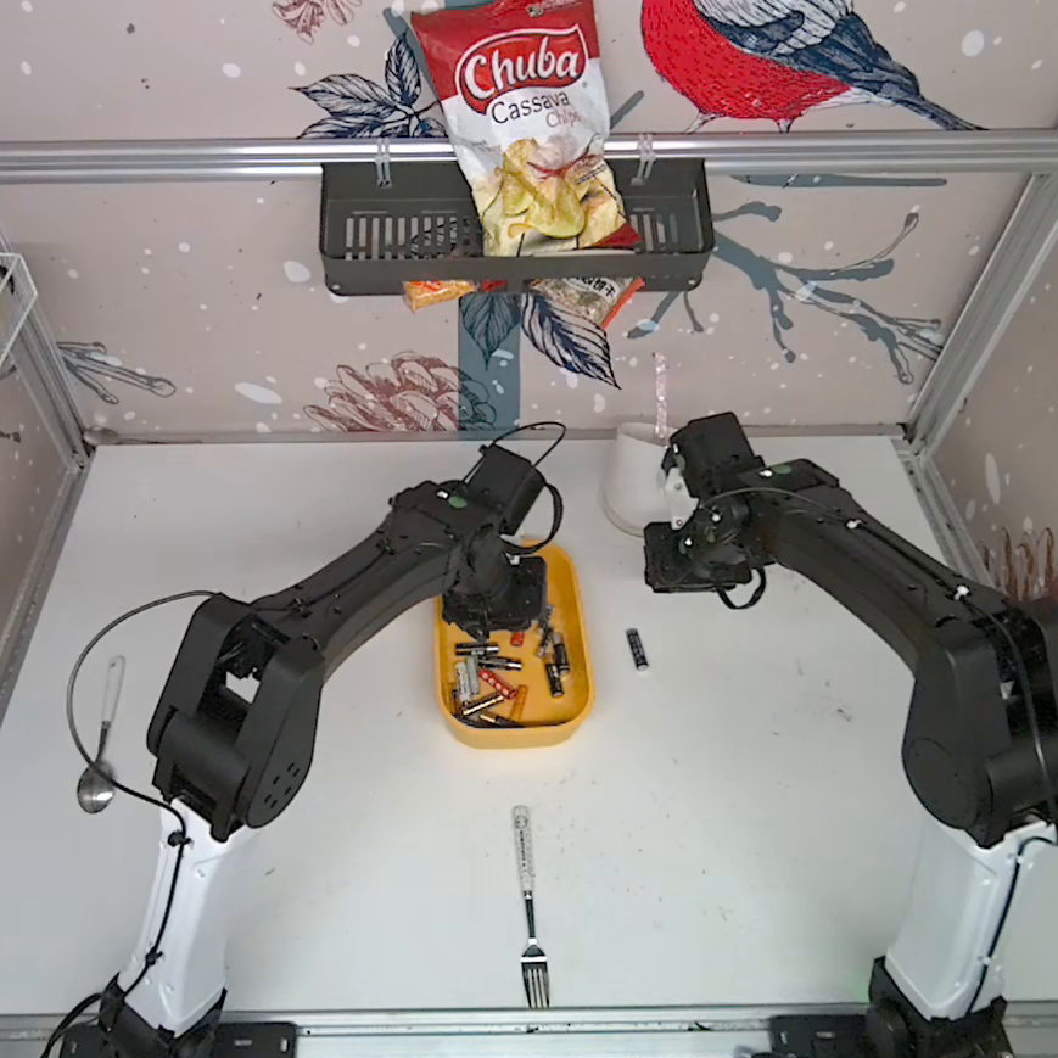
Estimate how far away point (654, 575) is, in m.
0.861
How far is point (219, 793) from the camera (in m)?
0.551
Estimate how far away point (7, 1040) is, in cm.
77.8
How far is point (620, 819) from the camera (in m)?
0.889
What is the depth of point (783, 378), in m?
1.237
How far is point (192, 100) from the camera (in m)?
0.926
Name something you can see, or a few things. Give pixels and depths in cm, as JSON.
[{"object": "Chuba cassava chips bag", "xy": [519, 78], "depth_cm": 83.3}, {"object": "silver fork", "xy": [535, 968], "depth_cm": 80.1}, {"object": "black wire basket", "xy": [407, 234], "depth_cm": 108.4}]
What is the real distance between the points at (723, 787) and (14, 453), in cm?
94.2
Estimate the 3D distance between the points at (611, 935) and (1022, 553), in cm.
68.5
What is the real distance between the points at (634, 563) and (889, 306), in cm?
48.4
